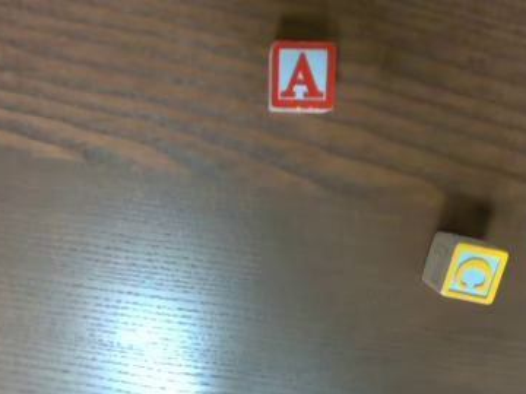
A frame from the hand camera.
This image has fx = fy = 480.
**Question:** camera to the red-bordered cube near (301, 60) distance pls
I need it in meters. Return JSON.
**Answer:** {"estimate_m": 0.218}

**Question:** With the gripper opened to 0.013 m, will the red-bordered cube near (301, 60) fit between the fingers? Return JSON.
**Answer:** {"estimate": false}

